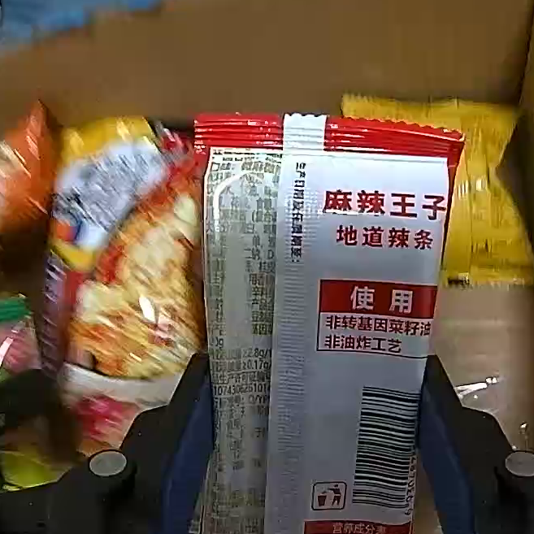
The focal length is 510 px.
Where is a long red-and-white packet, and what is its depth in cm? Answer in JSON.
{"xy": [323, 212], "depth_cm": 10.0}
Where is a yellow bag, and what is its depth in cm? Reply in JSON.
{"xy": [486, 249], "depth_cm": 19.5}
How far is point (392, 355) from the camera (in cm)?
10.2
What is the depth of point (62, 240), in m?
0.225
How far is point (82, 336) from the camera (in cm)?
20.7
